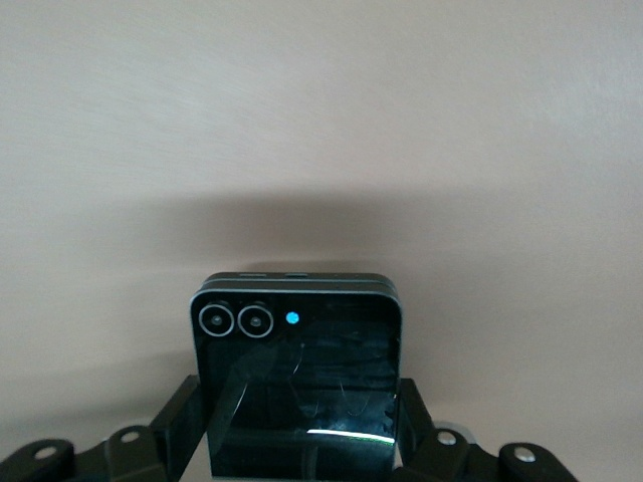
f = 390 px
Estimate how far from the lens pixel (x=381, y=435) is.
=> 14.0 cm, roughly.
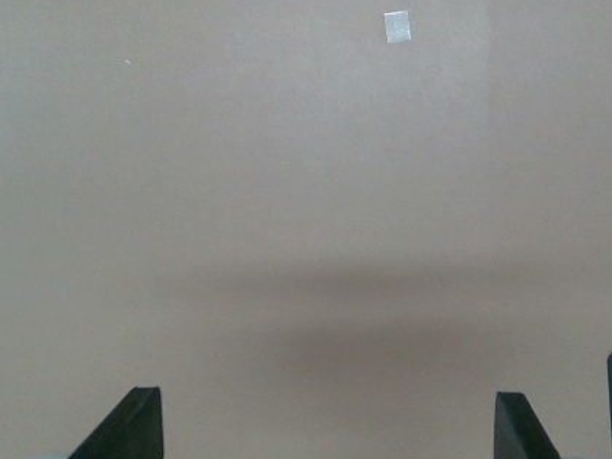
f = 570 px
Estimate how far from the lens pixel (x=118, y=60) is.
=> 58.8 cm, roughly.
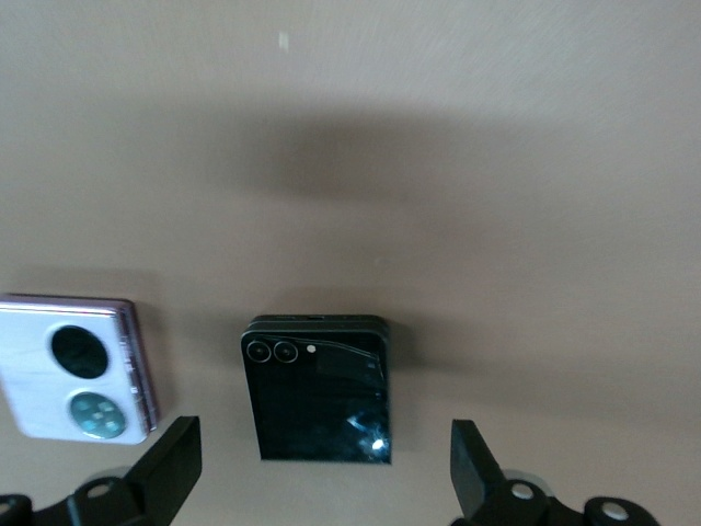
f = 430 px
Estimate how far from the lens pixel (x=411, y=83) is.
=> 16.7 cm, roughly.
